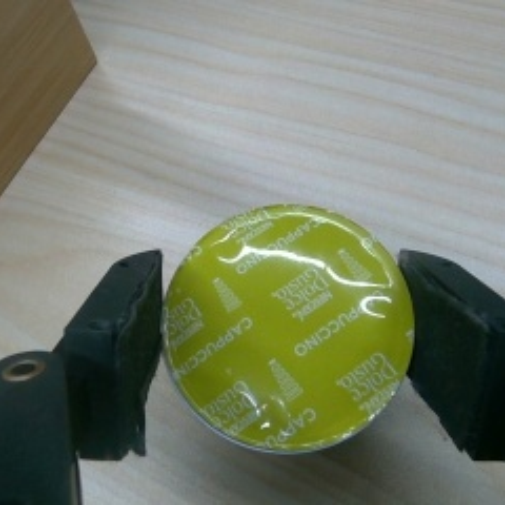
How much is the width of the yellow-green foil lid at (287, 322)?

4.5cm

